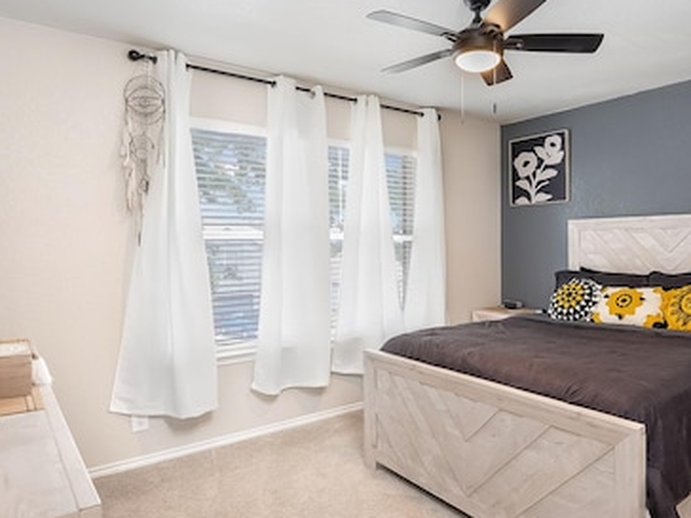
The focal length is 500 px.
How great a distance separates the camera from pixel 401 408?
260cm

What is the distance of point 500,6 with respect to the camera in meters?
1.92

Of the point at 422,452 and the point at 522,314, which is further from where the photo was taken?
the point at 522,314

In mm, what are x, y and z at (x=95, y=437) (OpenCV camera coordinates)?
(-1352, 983, 2973)

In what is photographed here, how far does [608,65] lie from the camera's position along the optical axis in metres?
3.03

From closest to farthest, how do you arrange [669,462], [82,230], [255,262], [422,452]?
[669,462] < [422,452] < [82,230] < [255,262]

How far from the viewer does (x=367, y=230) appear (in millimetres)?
3730

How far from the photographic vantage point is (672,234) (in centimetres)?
329

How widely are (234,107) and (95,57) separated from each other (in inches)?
30.4

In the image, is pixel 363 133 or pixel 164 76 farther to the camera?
pixel 363 133

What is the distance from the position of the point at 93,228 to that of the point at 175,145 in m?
0.64

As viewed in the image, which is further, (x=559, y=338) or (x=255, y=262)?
(x=255, y=262)

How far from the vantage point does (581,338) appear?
8.83 feet

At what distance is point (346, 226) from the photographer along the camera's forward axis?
370cm

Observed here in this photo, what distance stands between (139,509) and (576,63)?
11.4ft

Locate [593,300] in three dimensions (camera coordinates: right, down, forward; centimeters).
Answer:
(168, 28, 322)

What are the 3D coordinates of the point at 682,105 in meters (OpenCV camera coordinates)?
(2.37, -1.08, 3.26)

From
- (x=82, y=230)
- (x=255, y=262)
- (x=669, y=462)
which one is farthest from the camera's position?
(x=255, y=262)

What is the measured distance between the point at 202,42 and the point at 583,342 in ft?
8.85

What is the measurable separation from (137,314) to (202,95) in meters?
1.37

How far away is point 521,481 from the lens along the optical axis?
6.43 ft

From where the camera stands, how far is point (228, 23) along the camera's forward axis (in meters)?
2.68

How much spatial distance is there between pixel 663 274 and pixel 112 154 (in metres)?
3.54
